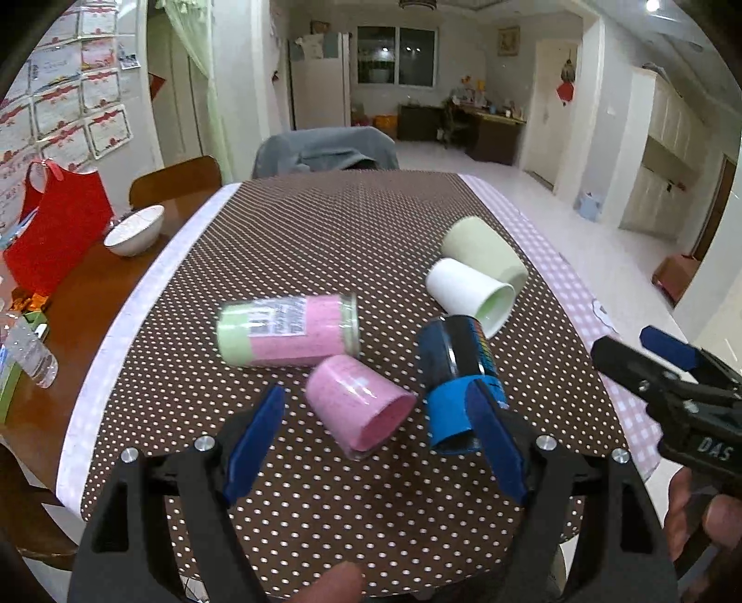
1. Estimate the small pink cup at (359, 405)'s real width, not how big it looks in the image.
around 5.8 centimeters
2. Quick check: how far is the white bowl at (135, 235) from the small pink cup at (359, 405)?
around 56.7 centimeters
3. Compare the white bowl at (135, 235) with the small pink cup at (359, 405): which one is closer to the camera?
the small pink cup
4. Distance of the white paper cup at (462, 290) from the lens?
around 28.4 centimeters
